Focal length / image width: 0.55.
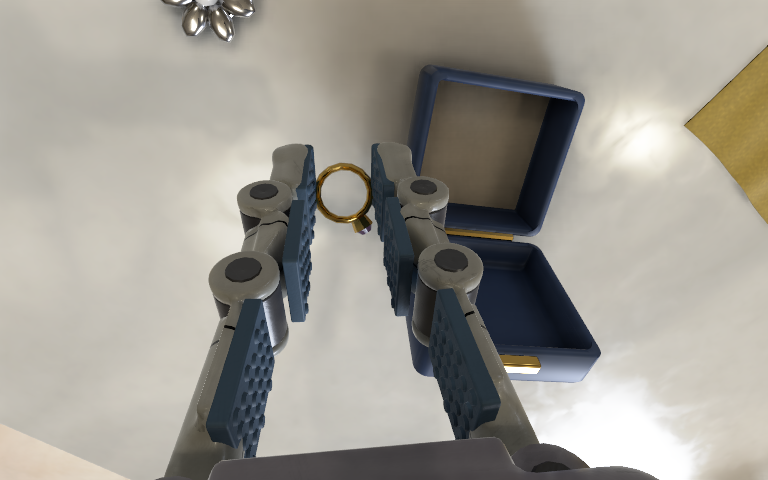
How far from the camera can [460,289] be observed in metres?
0.093

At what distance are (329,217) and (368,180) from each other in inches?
0.76

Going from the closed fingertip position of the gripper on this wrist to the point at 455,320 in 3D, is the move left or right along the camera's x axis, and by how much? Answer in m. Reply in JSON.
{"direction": "right", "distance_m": 0.027}

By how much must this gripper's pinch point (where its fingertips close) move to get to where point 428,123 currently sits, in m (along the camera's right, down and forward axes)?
(0.032, -0.037, 0.044)

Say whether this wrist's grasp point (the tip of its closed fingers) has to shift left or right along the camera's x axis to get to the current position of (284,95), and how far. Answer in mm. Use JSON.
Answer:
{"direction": "left", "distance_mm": 33}

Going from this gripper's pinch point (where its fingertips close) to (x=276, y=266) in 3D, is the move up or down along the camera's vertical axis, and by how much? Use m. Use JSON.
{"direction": "down", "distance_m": 0.019}

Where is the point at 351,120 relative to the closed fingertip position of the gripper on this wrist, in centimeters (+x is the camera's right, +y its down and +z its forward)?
(-0.3, -4.4, 6.7)

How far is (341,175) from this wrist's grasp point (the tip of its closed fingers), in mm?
81

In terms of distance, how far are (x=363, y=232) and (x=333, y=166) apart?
0.026m

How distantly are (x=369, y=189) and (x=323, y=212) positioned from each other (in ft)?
0.061

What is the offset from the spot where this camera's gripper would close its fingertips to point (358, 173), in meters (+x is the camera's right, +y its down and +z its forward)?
(0.003, -0.011, 0.015)

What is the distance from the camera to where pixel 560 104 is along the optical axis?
199 millimetres

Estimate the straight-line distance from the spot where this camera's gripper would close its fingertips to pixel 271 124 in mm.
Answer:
86

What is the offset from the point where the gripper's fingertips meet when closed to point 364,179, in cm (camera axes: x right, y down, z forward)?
(0.6, -0.9, 1.6)

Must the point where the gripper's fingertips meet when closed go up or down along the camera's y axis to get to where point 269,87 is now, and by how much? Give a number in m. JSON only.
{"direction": "up", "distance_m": 0.056}

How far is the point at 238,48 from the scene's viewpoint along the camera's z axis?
7.35 inches

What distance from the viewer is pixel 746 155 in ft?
0.771

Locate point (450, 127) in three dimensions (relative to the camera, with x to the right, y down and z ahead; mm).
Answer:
(32, -54, 207)

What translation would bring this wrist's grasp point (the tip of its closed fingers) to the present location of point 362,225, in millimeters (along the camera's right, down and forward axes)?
(5, 8, 16)

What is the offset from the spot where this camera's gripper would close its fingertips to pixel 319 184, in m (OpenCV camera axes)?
(-0.010, -0.007, 0.014)
